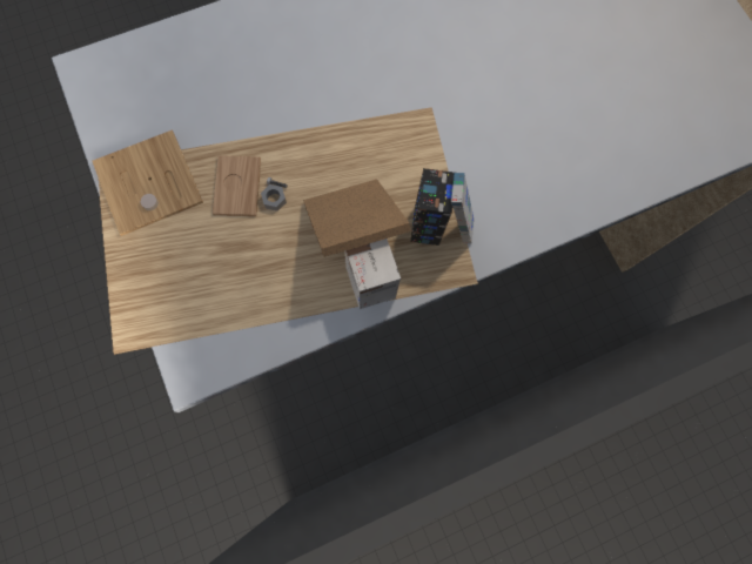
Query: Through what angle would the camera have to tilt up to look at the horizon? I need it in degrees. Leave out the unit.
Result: 74
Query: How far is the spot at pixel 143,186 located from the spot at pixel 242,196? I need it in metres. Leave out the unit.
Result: 0.176
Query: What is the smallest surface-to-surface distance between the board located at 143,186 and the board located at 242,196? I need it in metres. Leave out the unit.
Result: 0.020
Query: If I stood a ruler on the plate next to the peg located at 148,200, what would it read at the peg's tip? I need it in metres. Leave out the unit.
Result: 0.011
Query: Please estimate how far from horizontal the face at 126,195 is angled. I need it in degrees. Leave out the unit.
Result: 7
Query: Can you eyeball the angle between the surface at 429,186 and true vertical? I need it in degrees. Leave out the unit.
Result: 90
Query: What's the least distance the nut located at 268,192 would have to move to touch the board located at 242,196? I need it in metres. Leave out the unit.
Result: 0.008
